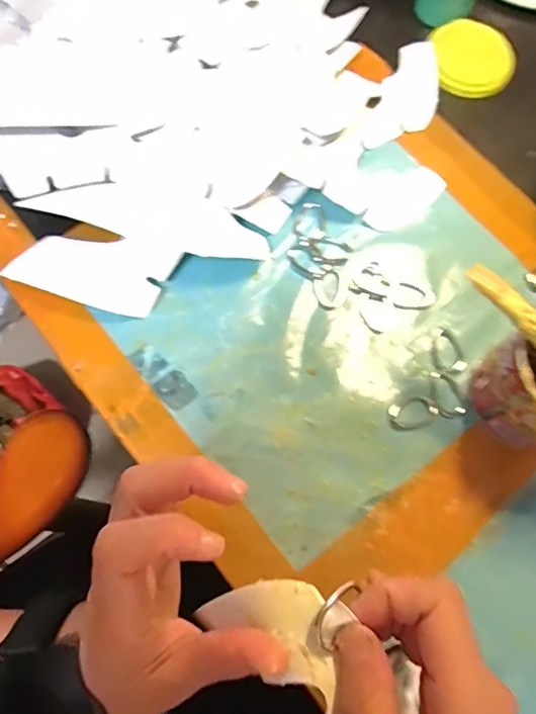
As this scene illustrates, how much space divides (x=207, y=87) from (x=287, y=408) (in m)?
0.21

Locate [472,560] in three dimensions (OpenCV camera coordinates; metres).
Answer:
(0.119, 0.118, 0.327)

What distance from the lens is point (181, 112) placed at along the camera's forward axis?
1.166ft

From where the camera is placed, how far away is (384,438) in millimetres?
342

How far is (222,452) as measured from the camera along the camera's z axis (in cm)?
33.6

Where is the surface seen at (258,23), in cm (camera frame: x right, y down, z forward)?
(-0.7, -23.3, 39.3)

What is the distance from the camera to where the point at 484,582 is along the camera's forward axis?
32.2cm

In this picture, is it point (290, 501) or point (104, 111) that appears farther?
point (104, 111)

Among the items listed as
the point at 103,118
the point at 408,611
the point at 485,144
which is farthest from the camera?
the point at 485,144

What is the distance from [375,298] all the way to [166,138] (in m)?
0.17

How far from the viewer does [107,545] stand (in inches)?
7.92

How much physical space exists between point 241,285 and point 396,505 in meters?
0.17

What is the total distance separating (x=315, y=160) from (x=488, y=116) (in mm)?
148

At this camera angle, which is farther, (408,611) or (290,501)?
(290,501)

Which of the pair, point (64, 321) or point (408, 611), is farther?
point (64, 321)

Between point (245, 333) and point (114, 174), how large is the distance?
0.13m

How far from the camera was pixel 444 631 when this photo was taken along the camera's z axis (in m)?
0.20

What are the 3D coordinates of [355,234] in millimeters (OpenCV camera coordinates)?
(60, -84, 384)

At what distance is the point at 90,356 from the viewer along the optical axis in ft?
1.17

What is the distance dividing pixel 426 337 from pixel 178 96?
22.1 cm

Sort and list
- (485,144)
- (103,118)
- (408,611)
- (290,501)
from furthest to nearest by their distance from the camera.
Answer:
(485,144)
(103,118)
(290,501)
(408,611)

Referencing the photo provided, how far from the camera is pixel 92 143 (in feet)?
1.20

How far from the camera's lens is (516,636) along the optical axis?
311 mm
